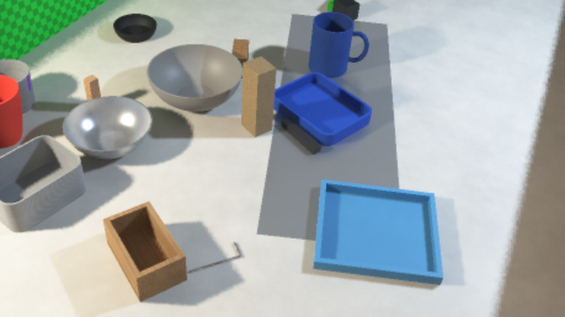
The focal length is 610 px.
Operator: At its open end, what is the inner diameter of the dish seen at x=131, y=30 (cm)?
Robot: approximately 8.3 cm
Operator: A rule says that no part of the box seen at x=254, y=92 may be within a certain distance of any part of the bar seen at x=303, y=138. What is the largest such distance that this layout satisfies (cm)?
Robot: approximately 2.1 cm
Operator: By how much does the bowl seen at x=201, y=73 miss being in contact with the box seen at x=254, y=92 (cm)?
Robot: approximately 3.1 cm
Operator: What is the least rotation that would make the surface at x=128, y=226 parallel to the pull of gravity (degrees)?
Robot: approximately 0°
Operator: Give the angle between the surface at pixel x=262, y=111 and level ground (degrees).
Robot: approximately 90°
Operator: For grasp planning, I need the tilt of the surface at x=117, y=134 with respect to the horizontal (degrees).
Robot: approximately 2°
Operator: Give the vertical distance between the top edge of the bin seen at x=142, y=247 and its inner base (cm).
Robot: approximately 4.6 cm
